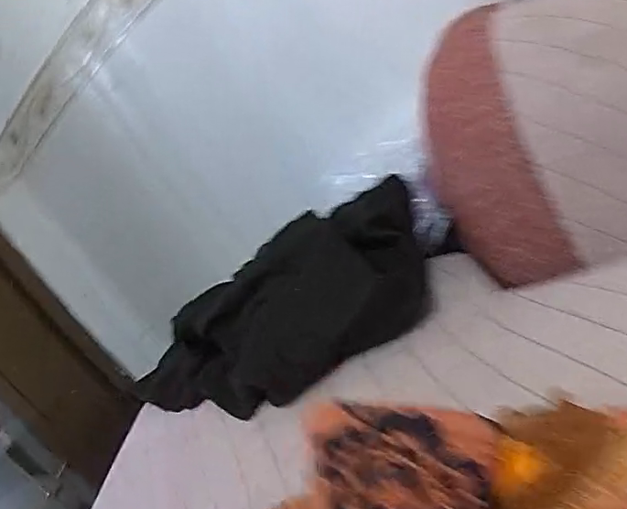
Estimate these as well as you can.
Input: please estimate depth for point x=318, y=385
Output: Around 18.1 inches
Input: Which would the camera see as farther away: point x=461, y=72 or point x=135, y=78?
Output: Point x=135, y=78
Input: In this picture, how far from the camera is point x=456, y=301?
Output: Around 17.9 inches
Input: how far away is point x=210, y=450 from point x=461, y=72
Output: Around 15.9 inches
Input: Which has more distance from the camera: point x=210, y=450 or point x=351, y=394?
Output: Point x=210, y=450
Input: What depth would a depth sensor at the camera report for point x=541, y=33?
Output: Around 16.4 inches
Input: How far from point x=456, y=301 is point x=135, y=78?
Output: Around 26.7 inches
